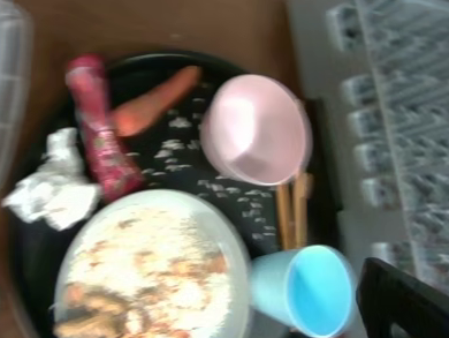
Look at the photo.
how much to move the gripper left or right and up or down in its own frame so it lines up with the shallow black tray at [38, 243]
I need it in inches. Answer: 4.7 to the left, 5.6 down
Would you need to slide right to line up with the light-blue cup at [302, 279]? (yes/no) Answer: Yes.
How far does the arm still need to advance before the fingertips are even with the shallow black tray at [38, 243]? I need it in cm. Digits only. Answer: 18.0
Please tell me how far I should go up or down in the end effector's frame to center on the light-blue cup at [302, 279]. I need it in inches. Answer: 8.2 down
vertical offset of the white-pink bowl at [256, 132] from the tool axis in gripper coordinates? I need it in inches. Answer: 4.2 down
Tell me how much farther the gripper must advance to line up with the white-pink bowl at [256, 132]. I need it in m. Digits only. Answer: 0.339
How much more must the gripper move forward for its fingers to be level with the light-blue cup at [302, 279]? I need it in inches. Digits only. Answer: 8.1
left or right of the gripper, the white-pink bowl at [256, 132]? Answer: right
